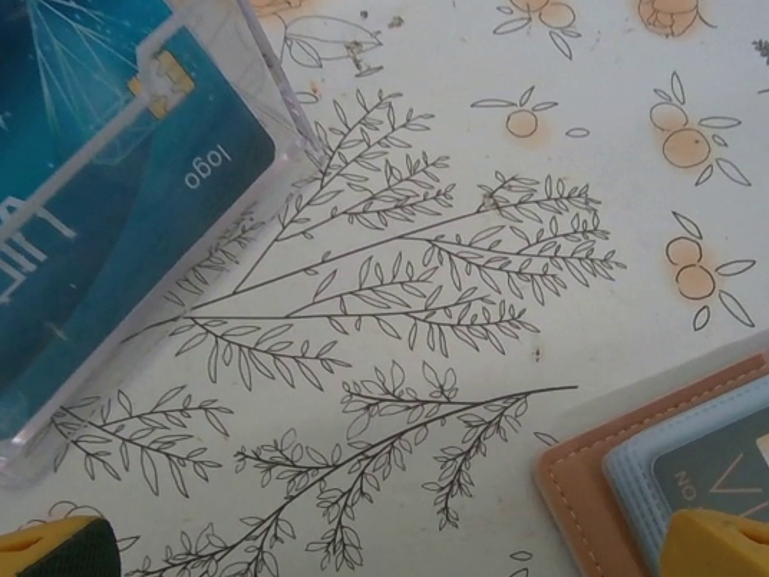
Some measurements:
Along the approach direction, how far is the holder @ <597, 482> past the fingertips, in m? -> 0.026
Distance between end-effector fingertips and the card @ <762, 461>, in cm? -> 7.9
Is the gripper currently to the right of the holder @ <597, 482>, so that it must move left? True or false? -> false
